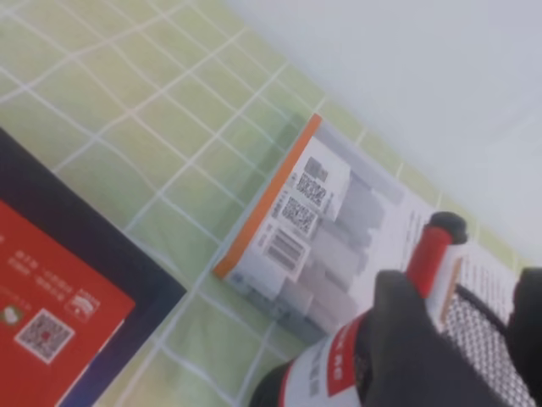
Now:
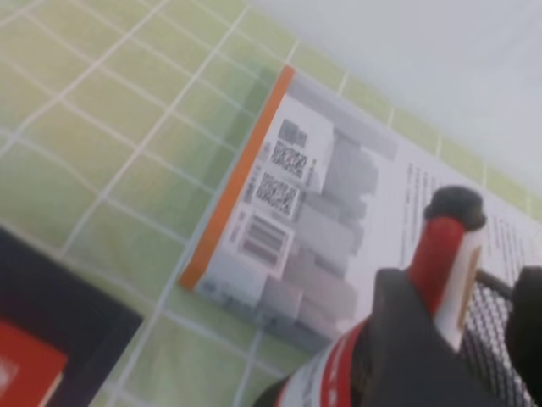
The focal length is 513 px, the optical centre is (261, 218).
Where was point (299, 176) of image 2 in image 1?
[318, 205]
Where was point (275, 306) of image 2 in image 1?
[290, 302]
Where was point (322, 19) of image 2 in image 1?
[349, 81]
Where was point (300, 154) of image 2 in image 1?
[320, 187]
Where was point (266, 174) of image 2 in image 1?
[291, 198]
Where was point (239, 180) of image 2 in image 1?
[269, 198]
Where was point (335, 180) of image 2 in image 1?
[348, 212]
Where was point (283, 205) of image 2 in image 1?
[303, 225]
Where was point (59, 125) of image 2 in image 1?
[130, 134]
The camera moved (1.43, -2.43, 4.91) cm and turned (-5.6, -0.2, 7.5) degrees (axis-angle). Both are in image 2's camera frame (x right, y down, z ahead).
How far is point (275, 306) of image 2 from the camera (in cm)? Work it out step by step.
Match in image 1: (290, 302)
Lens distortion: small
With the camera's turn undone = (290, 302) rotated by (5.6, 0.2, -7.5) degrees = (299, 247)
Shift in y = 247 - 306 = -59 px
Pixels from centre = 247 - 218 = 29 px
Depth = (focal length * move down - pixels from centre * move ahead) / shift = (513 * (-2.43) - 29 * 4.91) / (-59) = (-1246.59 - 142.39) / (-59) = -1388.98 / (-59) = 23.5 cm
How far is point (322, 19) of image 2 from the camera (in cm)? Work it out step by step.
Match in image 1: (349, 81)
Lens distortion: small
With the camera's turn undone = (349, 81) rotated by (5.6, 0.2, -7.5) degrees = (331, 15)
Shift in x = 331 - 322 = 9 px, too small to triangulate
Depth by eye: about 41.6 cm
